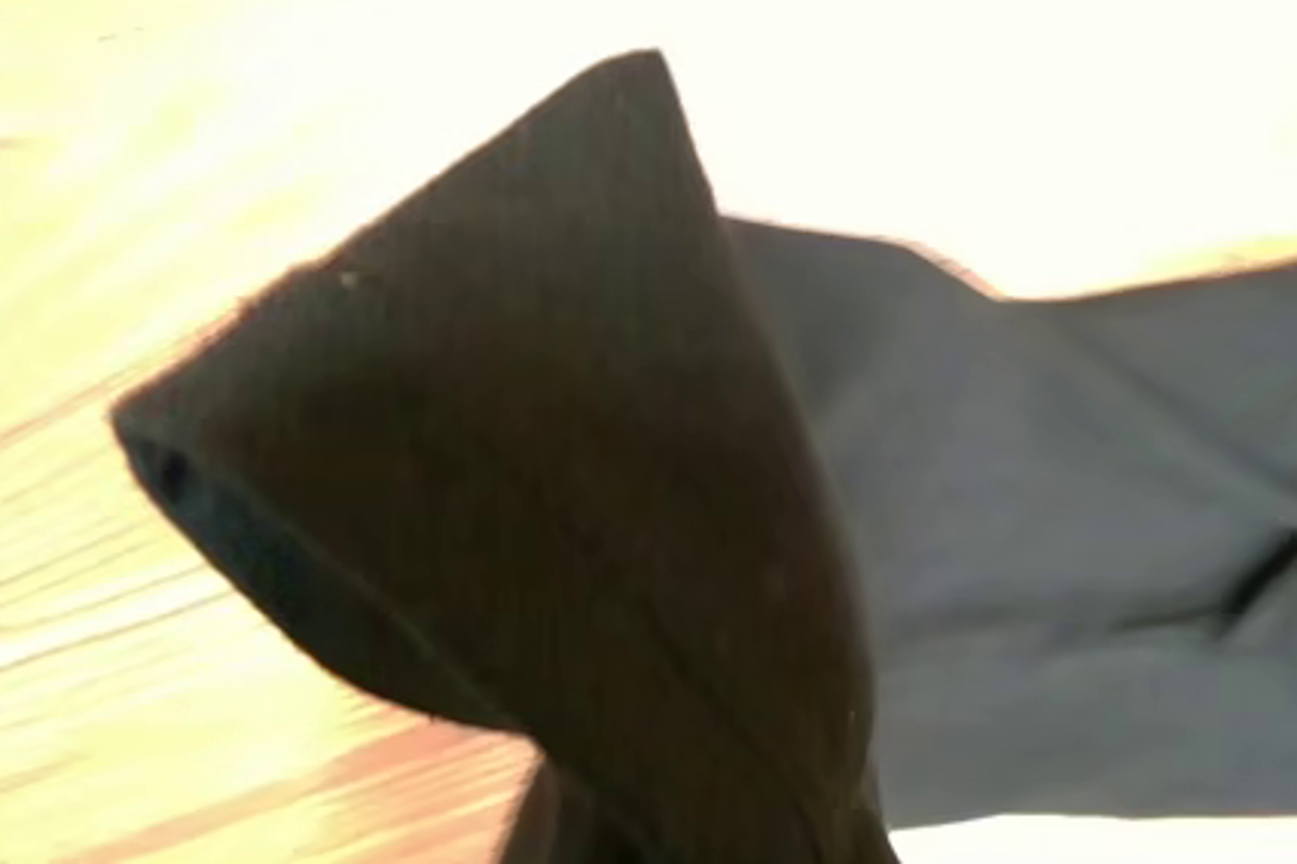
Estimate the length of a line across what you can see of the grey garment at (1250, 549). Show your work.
Real size ~ 17.9 cm
Edge pixels: (1245, 275), (1256, 813)
Size in pixels = sqrt((1256 - 1245)**2 + (813 - 275)**2) = 538 px
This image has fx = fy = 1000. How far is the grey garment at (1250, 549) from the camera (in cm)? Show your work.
Depth = focal length * real size / size in pixels = 1000 * 17.9 / 538 = 33.3 cm
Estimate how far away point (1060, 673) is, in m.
0.32
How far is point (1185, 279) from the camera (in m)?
0.31
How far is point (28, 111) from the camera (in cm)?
26.3
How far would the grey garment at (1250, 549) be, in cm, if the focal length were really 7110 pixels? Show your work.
Depth = focal length * real size / size in pixels = 7110 * 17.9 / 538 = 236.6 cm
